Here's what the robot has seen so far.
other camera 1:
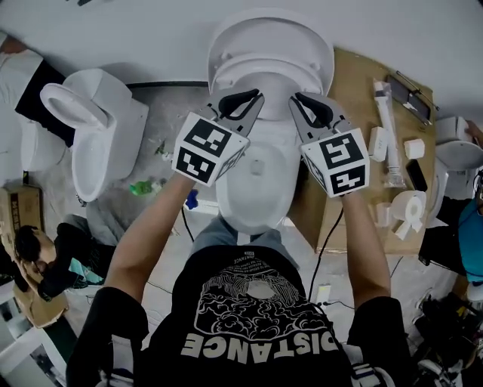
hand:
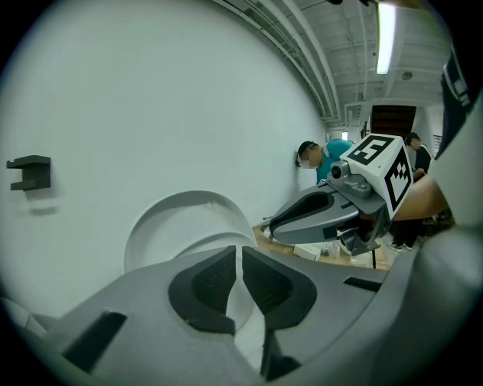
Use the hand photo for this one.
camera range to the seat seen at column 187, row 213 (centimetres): 25.0
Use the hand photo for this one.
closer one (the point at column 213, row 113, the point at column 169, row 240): point at column 169, row 240
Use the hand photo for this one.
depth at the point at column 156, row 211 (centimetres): 19.5
